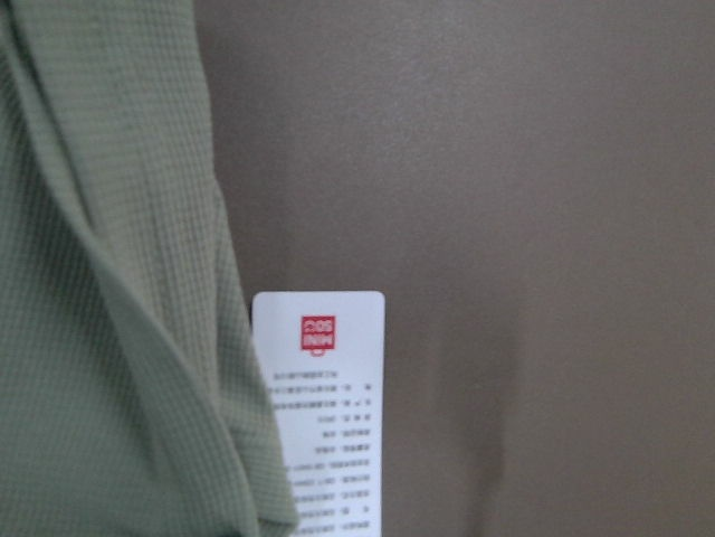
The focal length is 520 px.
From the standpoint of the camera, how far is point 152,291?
0.134 metres

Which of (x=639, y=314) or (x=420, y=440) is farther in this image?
(x=639, y=314)

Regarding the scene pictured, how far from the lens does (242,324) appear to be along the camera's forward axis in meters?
0.148

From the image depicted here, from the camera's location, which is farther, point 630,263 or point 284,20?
point 630,263

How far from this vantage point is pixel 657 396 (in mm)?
187

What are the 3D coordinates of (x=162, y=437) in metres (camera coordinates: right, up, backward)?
(-0.051, -0.045, -0.135)

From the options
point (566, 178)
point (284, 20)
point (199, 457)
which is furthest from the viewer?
point (566, 178)

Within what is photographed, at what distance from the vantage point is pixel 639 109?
0.189 meters

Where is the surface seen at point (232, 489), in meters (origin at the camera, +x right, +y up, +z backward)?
(-0.034, -0.059, -0.138)

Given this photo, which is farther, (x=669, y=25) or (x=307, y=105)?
(x=669, y=25)

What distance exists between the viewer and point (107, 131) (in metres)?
0.134

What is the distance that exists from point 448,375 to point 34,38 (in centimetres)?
15.0

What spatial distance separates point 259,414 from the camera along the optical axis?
149mm

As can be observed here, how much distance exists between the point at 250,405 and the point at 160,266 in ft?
0.154

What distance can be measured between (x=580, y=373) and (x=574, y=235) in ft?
0.157

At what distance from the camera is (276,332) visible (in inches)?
6.10

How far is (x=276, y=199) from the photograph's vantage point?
0.514 feet

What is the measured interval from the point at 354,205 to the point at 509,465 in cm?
10.0

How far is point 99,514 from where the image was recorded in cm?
13.3

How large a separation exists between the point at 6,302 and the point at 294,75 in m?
0.101

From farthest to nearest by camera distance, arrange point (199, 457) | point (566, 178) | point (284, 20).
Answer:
point (566, 178), point (284, 20), point (199, 457)

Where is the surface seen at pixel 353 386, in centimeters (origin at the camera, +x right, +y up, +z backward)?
(-0.2, -3.7, -16.0)

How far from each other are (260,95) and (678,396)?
0.591 ft
